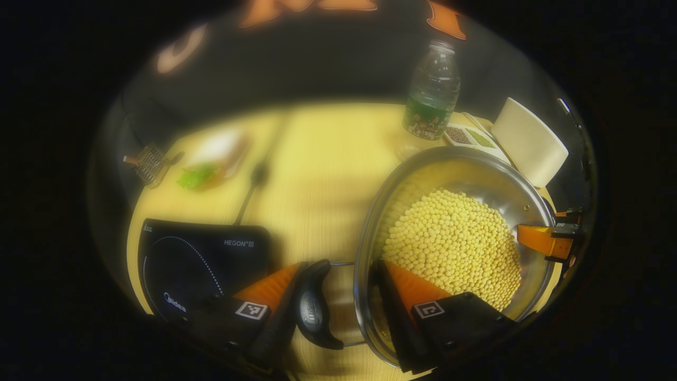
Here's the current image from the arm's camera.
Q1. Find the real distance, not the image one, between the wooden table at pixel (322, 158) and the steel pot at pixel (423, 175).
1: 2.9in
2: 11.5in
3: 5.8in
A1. 3: 5.8in

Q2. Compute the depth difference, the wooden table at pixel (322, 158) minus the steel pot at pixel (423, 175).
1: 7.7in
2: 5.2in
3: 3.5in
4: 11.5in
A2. 3: 3.5in

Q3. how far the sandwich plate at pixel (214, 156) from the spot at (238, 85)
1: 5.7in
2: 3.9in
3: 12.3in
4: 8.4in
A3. 3: 12.3in

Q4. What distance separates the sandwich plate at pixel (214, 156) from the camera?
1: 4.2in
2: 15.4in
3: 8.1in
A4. 3: 8.1in

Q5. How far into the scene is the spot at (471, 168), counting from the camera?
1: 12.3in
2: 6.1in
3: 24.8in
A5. 2: 6.1in

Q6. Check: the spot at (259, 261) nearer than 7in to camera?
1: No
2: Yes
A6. 2: Yes

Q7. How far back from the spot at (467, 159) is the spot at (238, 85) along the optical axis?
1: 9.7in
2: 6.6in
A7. 2: 6.6in

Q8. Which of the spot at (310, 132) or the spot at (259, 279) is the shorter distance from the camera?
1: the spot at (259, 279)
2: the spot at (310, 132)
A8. 1: the spot at (259, 279)

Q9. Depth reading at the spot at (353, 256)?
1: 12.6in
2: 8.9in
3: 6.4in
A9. 3: 6.4in

